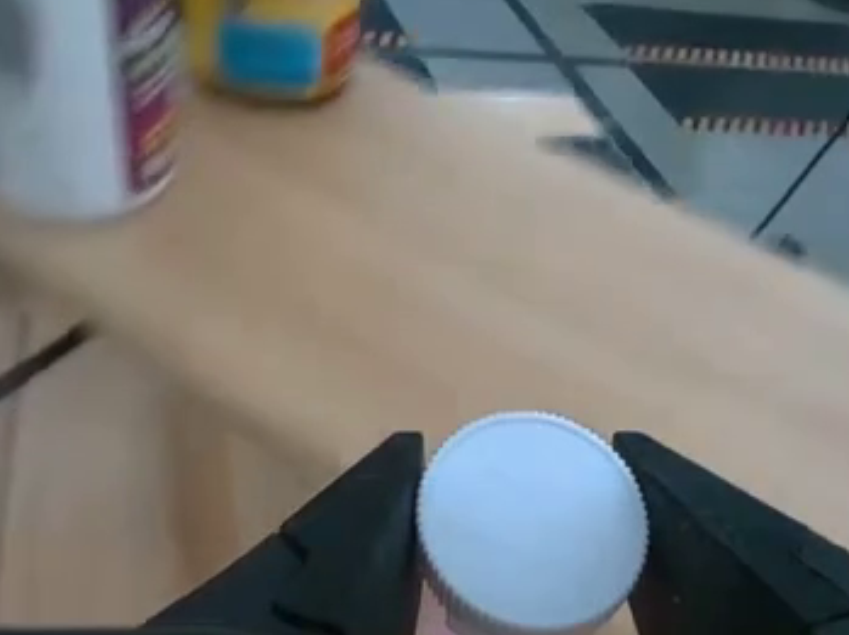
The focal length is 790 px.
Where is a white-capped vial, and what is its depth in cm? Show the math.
Position in the image: (529, 521)
Opposite edges: (423, 566), (639, 570)
Size in the image = √((639 − 423)² + (570 − 566)²) = 216 px
True size ≈ 2.4 cm
Depth = focal length × true size / size in the image = 790 × 2.4 / 216 = 8.8 cm
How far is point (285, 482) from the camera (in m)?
0.371
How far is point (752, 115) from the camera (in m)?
2.718
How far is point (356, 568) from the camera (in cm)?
6.8
